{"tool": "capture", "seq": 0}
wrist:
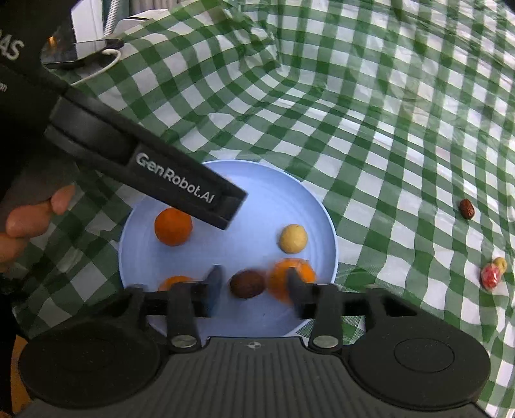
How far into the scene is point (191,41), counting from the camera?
0.298 m.

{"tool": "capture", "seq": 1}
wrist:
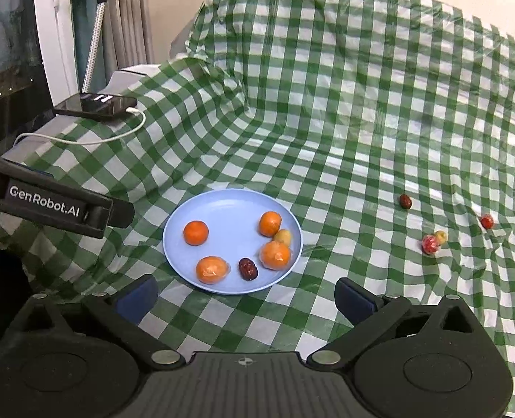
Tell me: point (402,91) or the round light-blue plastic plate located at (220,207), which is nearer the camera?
The round light-blue plastic plate located at (220,207).

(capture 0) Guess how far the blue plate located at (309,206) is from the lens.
0.242 m.

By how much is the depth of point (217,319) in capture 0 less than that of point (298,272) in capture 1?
0.188 m.

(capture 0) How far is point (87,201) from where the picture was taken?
0.235 m.

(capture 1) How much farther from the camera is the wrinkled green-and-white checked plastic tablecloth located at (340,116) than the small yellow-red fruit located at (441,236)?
0.213 m.

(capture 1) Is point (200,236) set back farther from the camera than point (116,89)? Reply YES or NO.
NO.

